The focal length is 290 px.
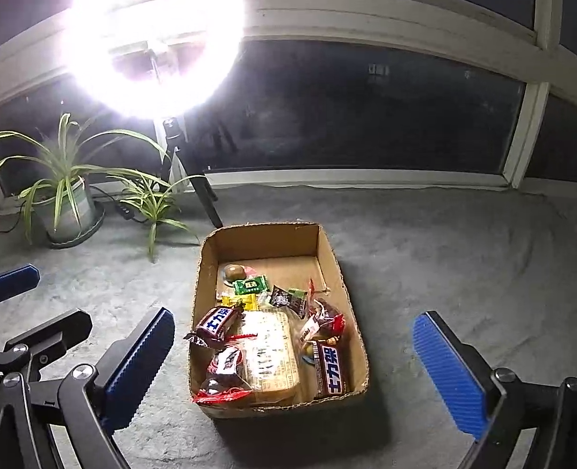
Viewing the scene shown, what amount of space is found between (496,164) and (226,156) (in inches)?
28.76

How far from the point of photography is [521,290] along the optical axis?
0.386 metres

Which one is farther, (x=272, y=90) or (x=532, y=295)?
(x=272, y=90)

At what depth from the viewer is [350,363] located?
0.294m

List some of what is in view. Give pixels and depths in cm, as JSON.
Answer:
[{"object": "open cardboard box", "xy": [331, 264], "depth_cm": 38.0}, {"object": "brown chocolate bar", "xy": [218, 320], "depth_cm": 29.2}, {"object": "potted plant", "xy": [61, 198], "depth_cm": 39.2}, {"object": "smaller plant", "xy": [152, 202], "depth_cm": 45.4}, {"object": "tripod", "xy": [157, 28], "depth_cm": 37.7}, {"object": "flat beige packet", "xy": [267, 352], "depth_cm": 29.3}]

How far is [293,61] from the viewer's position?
19.59 inches

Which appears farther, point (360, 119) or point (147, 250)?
point (360, 119)

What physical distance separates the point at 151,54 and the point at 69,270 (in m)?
0.401

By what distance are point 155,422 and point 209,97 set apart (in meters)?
0.565

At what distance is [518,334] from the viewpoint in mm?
322

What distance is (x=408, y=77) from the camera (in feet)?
1.702

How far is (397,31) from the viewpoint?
407 mm

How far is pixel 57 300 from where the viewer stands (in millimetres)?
374

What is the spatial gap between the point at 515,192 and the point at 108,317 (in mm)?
977

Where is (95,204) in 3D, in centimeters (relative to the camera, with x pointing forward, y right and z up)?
(55.8, -43.9, 6.5)

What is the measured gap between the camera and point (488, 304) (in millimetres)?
372

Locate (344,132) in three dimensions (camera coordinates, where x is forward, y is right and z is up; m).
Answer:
(0.603, 0.121, 0.221)

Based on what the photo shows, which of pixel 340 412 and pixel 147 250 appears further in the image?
pixel 147 250
